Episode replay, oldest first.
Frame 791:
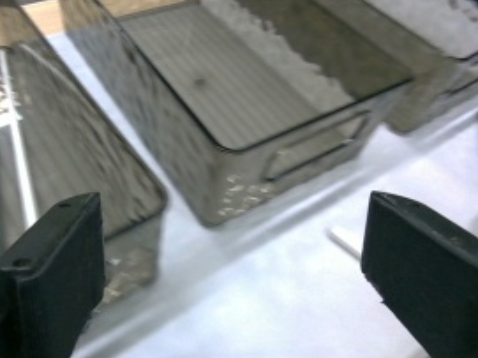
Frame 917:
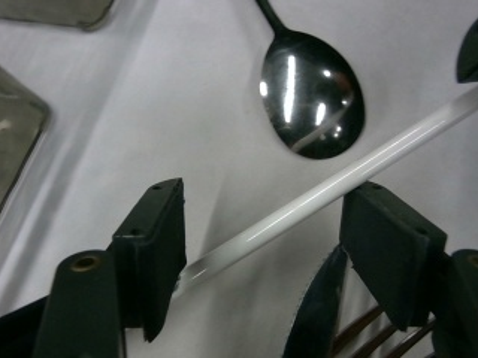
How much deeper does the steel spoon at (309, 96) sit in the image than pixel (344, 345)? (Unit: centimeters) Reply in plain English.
Depth-wise, the steel spoon at (309, 96) exceeds pixel (344, 345) by 2.3 centimeters.
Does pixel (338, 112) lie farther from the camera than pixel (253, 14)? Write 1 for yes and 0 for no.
0
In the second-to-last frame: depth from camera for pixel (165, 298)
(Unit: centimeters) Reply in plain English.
Judging by eye, pixel (165, 298) is 21.4 centimeters from the camera.
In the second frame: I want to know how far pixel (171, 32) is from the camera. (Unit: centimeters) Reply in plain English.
The photo places pixel (171, 32) at a depth of 15.8 centimeters.
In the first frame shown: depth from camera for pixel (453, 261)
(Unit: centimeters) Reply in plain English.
Relative to the camera, pixel (453, 261) sits at a depth of 7.5 centimeters.
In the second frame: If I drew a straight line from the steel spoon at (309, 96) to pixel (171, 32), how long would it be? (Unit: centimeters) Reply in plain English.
The direct distance between the steel spoon at (309, 96) and pixel (171, 32) works out to 8.0 centimeters.
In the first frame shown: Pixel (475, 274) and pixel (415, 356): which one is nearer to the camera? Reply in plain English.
Of pixel (475, 274) and pixel (415, 356), the shallower in depth is pixel (475, 274).
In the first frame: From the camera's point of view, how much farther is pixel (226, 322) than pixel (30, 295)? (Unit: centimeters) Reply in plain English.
Depth-wise, pixel (226, 322) exceeds pixel (30, 295) by 15.3 centimeters.
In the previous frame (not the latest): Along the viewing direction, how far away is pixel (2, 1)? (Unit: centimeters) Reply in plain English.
The range from the camera to pixel (2, 1) is 26.4 centimeters.
